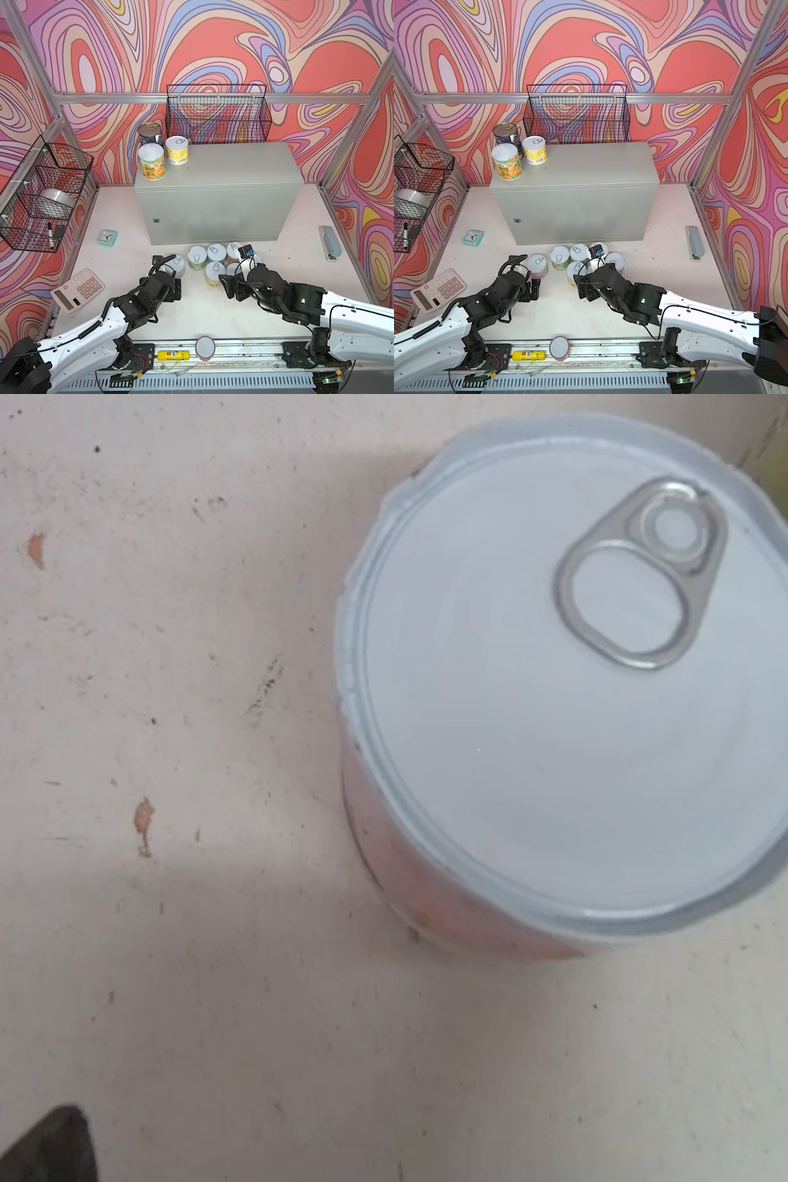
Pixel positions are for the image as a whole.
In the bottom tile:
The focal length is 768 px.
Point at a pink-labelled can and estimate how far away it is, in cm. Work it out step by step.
Position in the image: (588, 687)
Edge pixels: (579, 413), (615, 946)
Size in the image = √((615 − 579)² + (946 − 413)²) = 534 px
Physical size ≈ 7.5 cm
Distance = focal length × physical size ÷ size in the image = 768 × 7.5 ÷ 534 = 10.8 cm
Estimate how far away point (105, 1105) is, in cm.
13.7
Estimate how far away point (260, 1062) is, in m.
0.142
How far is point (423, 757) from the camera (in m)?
0.101
